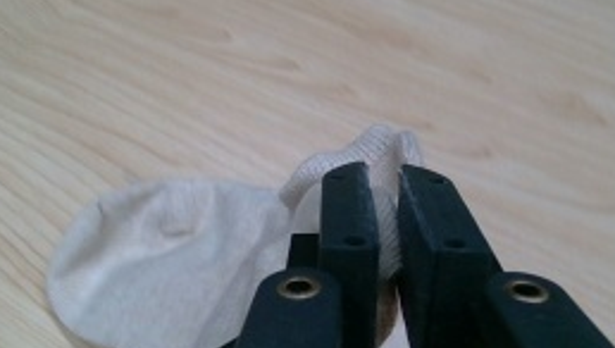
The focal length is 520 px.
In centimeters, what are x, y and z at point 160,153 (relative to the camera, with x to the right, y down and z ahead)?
(-6.9, -0.9, 25.2)

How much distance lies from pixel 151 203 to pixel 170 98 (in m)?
0.076

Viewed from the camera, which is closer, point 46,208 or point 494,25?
point 46,208

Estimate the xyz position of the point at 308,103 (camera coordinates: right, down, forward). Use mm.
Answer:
(1, -37, 279)

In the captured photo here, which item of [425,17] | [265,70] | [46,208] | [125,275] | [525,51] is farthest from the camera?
[425,17]

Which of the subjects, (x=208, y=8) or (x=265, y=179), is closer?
(x=265, y=179)

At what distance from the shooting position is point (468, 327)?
0.249 ft

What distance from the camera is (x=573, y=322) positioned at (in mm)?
62

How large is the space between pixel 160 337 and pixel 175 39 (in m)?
0.189

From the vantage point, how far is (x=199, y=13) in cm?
33.4

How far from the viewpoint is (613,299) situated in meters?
0.204

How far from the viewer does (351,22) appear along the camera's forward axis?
0.334m

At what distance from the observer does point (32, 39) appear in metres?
0.309

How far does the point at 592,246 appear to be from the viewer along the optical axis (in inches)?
8.71

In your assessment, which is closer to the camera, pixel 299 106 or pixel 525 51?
pixel 299 106

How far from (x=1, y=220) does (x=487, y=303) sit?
21.8 cm

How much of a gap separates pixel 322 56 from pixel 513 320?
26.1cm

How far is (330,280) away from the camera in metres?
0.073

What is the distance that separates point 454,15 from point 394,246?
0.286m

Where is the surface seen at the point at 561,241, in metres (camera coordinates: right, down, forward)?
(0.113, 0.030, 0.223)

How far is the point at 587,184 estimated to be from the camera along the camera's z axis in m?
0.247

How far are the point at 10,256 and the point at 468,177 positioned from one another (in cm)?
20.1

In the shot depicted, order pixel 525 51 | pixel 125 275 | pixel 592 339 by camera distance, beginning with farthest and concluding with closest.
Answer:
pixel 525 51, pixel 125 275, pixel 592 339
